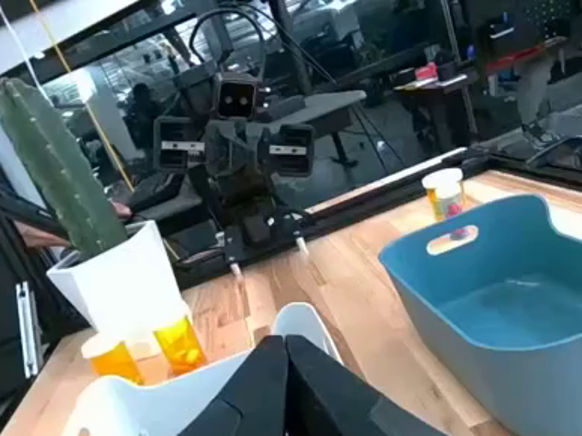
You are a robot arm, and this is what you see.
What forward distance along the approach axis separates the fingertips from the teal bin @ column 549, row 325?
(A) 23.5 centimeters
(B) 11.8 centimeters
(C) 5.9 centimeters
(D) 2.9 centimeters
(A) 23.5 centimeters
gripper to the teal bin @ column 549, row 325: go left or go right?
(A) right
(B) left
(A) right
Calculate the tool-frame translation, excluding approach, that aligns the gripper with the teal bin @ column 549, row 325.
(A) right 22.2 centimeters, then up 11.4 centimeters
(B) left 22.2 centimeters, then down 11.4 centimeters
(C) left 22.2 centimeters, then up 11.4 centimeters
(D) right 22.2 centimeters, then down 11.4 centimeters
(D) right 22.2 centimeters, then down 11.4 centimeters
